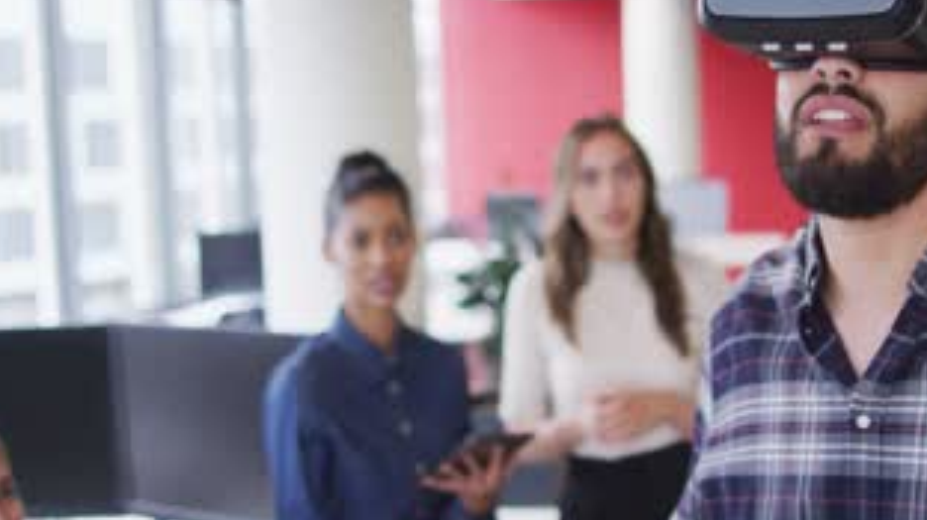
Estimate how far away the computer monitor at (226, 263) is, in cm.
639.5
